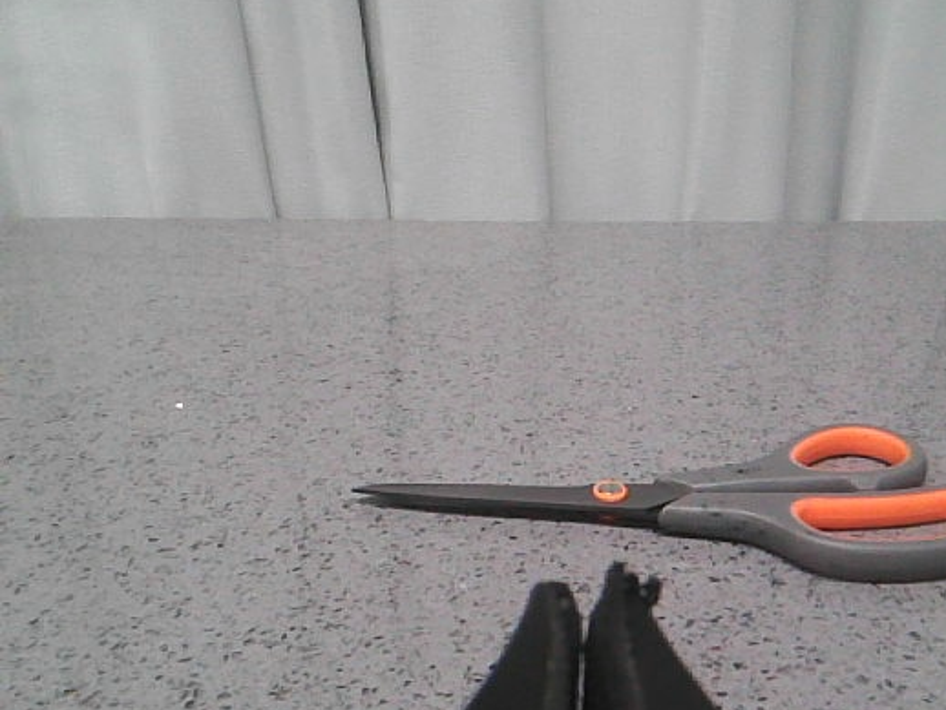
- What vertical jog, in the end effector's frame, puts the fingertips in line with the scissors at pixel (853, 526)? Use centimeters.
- down 6.6 centimeters
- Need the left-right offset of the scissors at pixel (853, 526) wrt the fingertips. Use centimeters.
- right 8.6 centimeters
